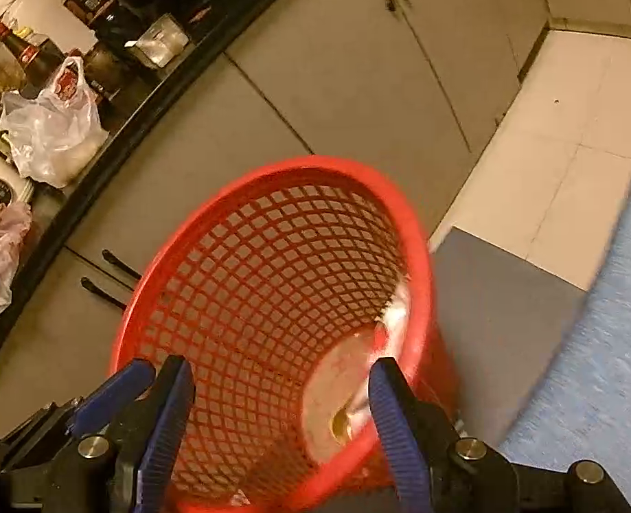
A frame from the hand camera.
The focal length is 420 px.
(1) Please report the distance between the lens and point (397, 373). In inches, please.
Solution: Depth: 4.3 in.
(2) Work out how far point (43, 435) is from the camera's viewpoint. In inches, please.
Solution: Approximately 6.9 in.
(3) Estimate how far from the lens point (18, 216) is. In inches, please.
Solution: 21.2 in, roughly.
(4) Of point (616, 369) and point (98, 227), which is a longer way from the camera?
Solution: Point (98, 227), by depth.
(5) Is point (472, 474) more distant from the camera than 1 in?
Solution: Yep.
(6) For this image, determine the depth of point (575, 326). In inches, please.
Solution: It's about 6.4 in away.
